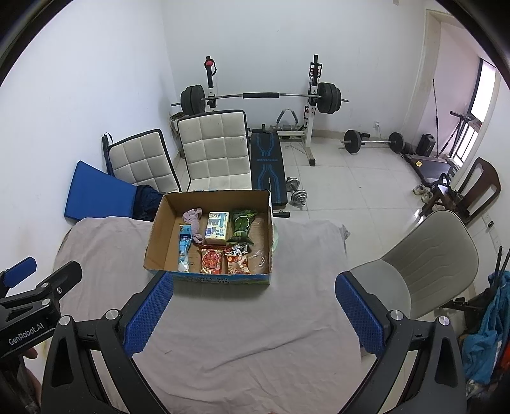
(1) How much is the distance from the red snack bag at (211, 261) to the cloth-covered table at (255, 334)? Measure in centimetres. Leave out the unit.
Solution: 23.2
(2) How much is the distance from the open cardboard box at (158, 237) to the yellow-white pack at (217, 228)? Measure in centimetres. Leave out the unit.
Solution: 18.2
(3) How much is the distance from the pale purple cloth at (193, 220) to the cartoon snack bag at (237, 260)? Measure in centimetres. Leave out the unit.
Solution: 19.2
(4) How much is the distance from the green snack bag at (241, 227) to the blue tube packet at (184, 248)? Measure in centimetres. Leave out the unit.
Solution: 18.1
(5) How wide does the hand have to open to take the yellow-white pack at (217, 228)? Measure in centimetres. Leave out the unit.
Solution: 6.3
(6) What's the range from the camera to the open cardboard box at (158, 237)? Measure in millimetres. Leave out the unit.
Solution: 529
